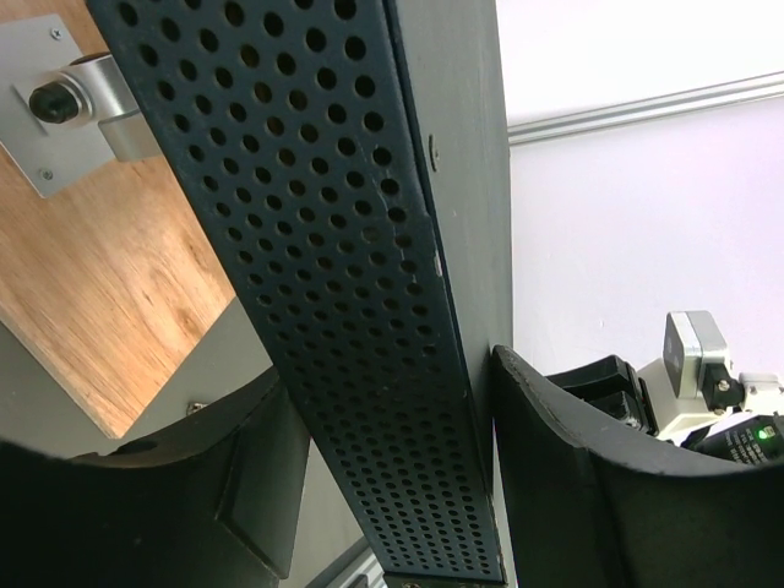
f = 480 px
Moving straight along its axis, the tool tip reaches the level of the brown board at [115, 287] after 15.8 centimeters.
Lining my fingers up with the brown board takes a sideways move of 22.2 centimeters left.
